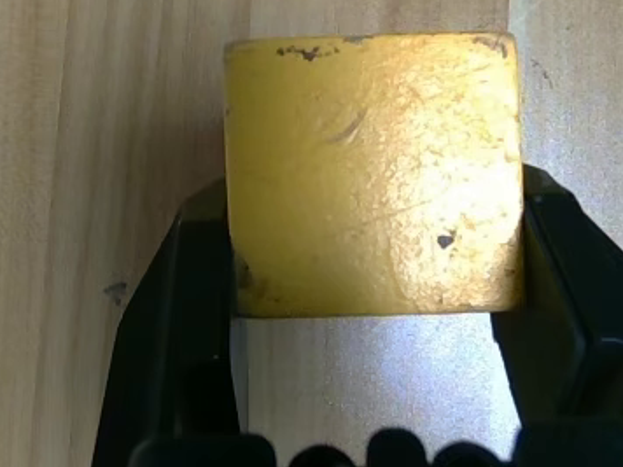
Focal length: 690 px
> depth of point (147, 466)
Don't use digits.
Sixty-four millimetres
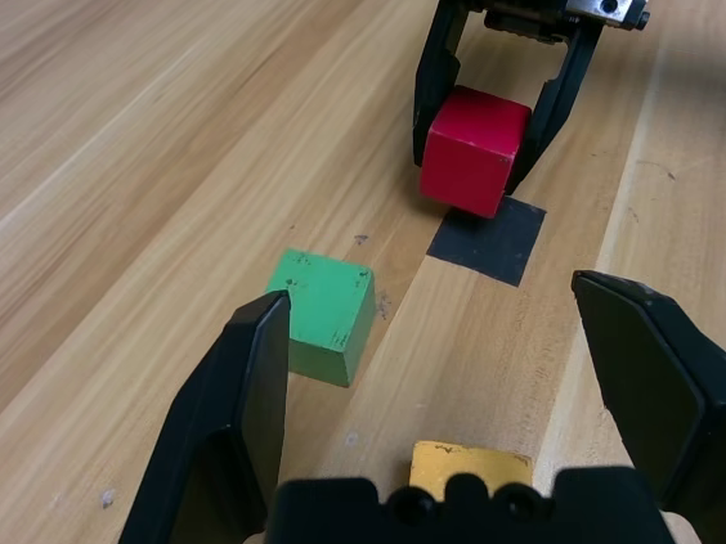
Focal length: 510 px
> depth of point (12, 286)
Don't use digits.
Two hundred fifty-eight millimetres
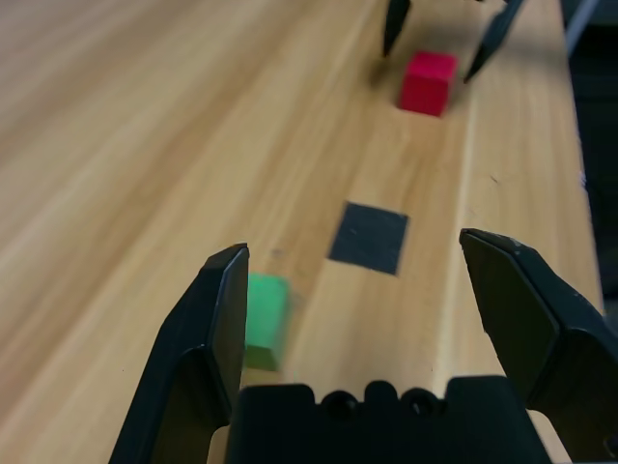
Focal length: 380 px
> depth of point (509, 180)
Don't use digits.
Three hundred six millimetres
